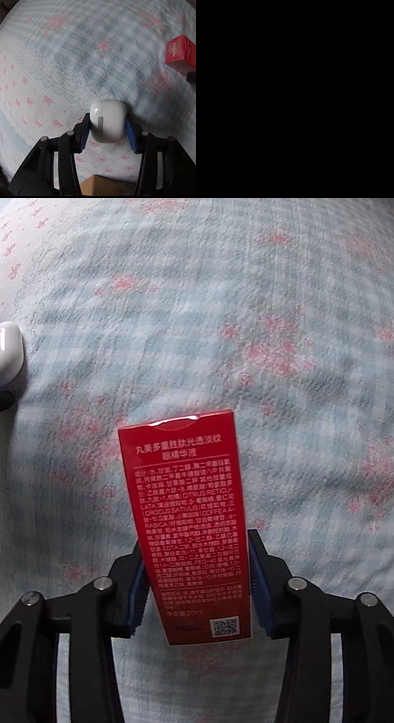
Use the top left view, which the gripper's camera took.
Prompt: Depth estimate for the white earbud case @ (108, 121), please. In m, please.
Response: From the viewpoint of this photo, the white earbud case @ (108, 121) is 0.104 m away.

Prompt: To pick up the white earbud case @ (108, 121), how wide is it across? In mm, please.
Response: The physical width of the white earbud case @ (108, 121) comes out to 42 mm.

